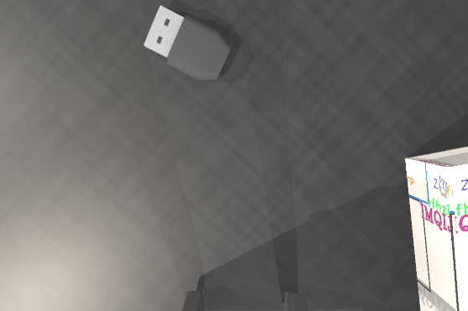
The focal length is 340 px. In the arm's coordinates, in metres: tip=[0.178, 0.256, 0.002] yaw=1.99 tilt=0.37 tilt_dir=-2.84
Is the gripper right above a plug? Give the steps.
Plug: pixel (188, 44)
Going straight down, the gripper lands at: (245, 296)
Gap right in the picture ≈ -0.021 m
Gap up in the picture ≈ 0.096 m
Picture right, in the arm's axes = (cos(yaw), sin(yaw)) = (cos(1.99), sin(1.99)) = (-0.407, 0.913)
Picture up, in the arm's axes = (-sin(yaw), cos(yaw)) = (-0.913, -0.407)
Move = gap right × picture right + gap up × picture up = -0.021 × (-0.407, 0.913) + 0.096 × (-0.913, -0.407) = (-0.079, -0.058) m
New position = tip + move = (0.178, 0.256) + (-0.079, -0.058) = (0.099, 0.198) m
Length of the move = √((-0.079)² + (-0.058)²) = 0.098 m
Lined up (within 0.02 m)? 0.098 ≥ 0.02, so no
